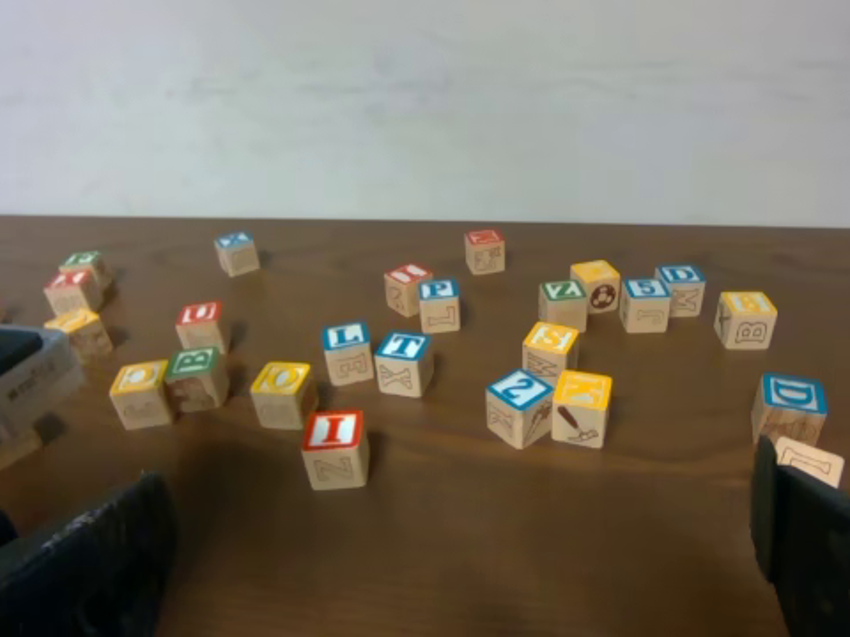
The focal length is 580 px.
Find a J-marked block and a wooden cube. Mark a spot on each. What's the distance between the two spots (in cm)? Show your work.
J-marked block: pixel (790, 407), depth ≈ 31.6 cm
Wooden cube: pixel (333, 450), depth ≈ 29.9 cm
Offset across the image ≈ 25.0 cm
Depth offset = 31.6 − 29.9 = 1.7 cm
Total distance = √(offset across the image² + depth offset²) = √(25.0² + 1.7²) = 25.1 cm
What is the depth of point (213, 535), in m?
0.293
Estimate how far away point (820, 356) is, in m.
0.395
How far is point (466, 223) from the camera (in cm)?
61.5
